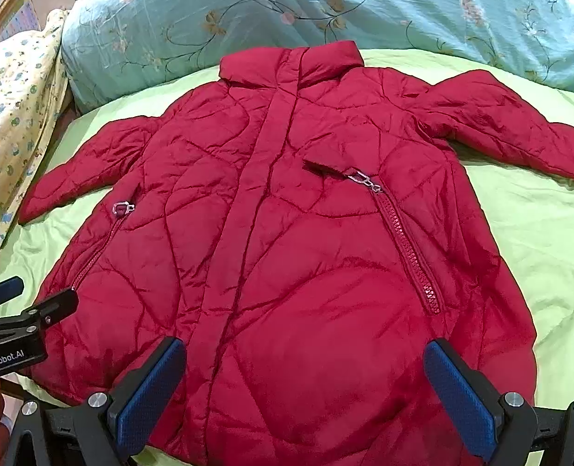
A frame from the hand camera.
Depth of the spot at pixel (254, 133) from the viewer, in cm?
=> 36.6 centimetres
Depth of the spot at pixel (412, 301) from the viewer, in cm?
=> 19.2 centimetres
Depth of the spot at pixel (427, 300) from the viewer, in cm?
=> 19.0 centimetres
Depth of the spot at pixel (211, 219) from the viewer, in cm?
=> 29.5 centimetres
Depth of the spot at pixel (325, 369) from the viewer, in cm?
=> 17.1 centimetres
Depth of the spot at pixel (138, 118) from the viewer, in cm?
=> 42.9 centimetres
